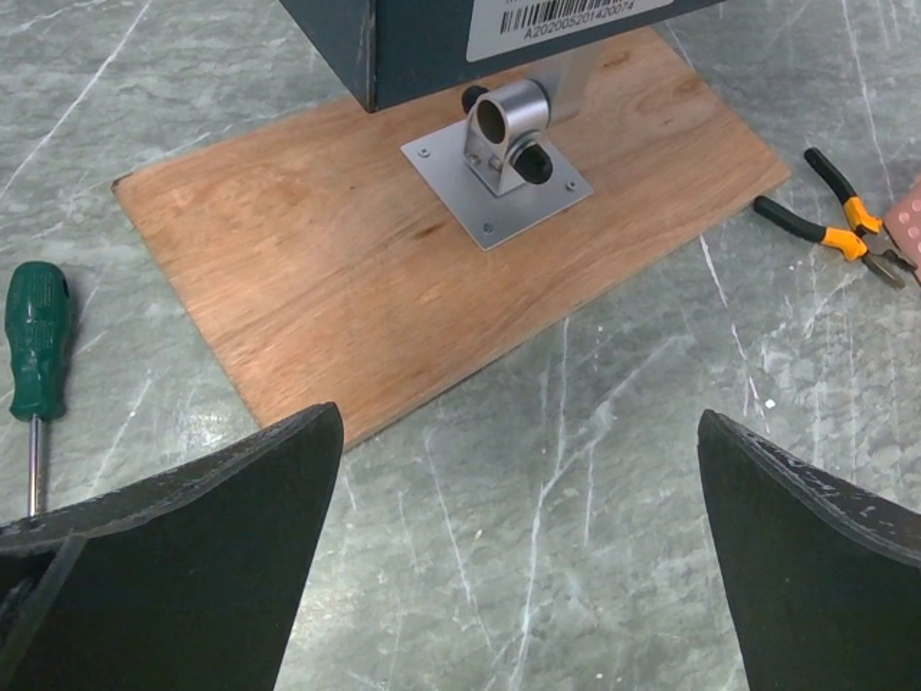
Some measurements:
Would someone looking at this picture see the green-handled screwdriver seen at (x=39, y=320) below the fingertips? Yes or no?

No.

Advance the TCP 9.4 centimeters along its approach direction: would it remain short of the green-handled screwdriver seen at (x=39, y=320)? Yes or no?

Yes.

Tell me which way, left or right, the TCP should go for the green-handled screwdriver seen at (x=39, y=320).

Left, no doubt.

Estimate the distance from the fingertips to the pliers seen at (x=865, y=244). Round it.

45 centimeters in a straight line.

